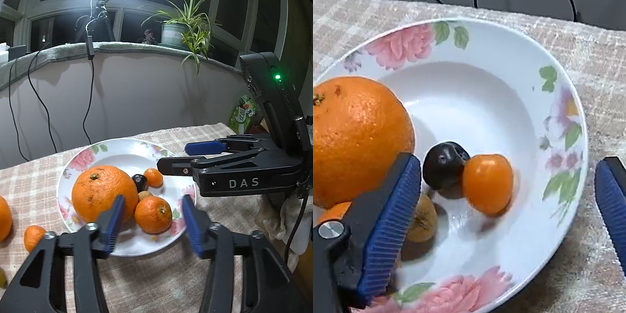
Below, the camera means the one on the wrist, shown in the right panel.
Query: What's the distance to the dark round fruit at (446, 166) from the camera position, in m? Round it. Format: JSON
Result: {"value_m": 0.17}
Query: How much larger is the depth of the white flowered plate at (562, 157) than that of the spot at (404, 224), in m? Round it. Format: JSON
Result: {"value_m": 0.04}
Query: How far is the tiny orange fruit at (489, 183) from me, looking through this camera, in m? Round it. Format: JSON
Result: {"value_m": 0.16}
